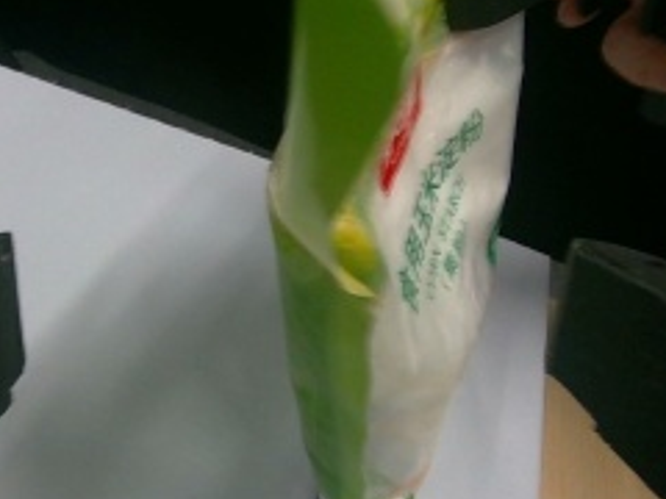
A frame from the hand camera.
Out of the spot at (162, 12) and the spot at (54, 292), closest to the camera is the spot at (54, 292).
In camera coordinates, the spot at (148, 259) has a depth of 11.7 inches.
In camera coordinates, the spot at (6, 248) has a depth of 3.2 inches.
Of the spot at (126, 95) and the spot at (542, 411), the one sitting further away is the spot at (126, 95).
